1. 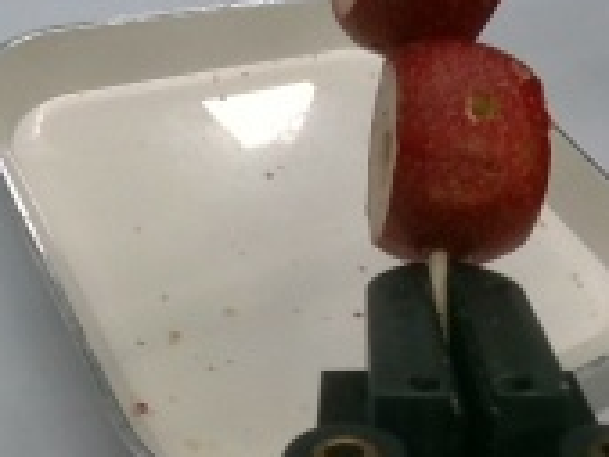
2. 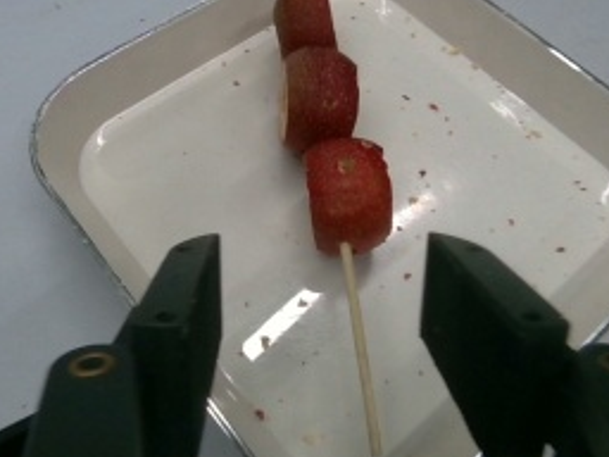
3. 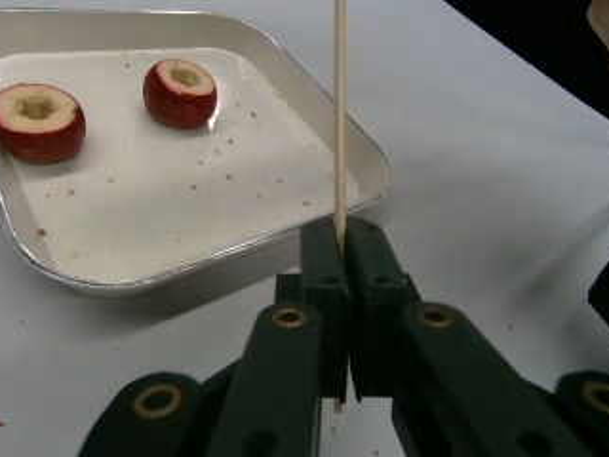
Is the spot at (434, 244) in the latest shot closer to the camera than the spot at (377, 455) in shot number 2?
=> No
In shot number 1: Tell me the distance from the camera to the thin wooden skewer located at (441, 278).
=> 9.9 centimeters
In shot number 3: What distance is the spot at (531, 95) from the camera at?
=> 36.5 centimeters
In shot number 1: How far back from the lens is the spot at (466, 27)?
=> 10.7 centimeters
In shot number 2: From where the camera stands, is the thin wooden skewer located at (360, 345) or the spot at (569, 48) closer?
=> The thin wooden skewer located at (360, 345)
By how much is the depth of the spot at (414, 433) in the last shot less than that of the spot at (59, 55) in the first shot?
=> 15.4 centimeters
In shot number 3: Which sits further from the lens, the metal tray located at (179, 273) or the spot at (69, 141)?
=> The spot at (69, 141)
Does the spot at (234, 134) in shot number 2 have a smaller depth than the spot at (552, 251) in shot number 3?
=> Yes
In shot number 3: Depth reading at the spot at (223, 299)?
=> 14.1 centimeters
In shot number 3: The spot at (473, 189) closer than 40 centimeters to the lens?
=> Yes
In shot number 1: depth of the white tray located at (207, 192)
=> 20.9 centimeters
